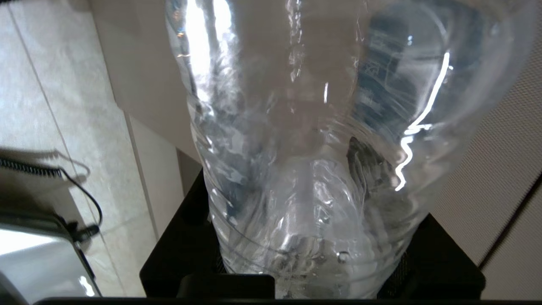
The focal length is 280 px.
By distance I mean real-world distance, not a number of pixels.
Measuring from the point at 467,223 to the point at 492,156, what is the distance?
2.13 inches

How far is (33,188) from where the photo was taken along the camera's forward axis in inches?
24.66

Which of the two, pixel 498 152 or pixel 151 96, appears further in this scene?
pixel 151 96

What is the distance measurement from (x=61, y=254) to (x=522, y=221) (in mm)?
619

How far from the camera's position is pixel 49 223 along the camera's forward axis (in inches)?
19.08

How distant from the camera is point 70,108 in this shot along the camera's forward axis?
61.4 cm

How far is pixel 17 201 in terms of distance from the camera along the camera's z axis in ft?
2.018

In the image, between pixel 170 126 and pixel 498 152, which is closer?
pixel 498 152

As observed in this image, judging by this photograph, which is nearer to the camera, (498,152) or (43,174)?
(498,152)

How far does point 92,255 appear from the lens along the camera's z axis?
801 mm

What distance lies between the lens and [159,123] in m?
0.502

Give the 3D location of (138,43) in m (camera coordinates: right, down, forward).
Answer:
(-0.205, -0.169, 0.428)

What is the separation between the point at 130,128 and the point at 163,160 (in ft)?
0.440

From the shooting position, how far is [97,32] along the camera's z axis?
1.887ft

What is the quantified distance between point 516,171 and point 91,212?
0.869 m

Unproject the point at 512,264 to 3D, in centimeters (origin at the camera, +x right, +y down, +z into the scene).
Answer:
(15.8, 7.3, 17.8)

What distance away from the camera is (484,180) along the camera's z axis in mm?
171
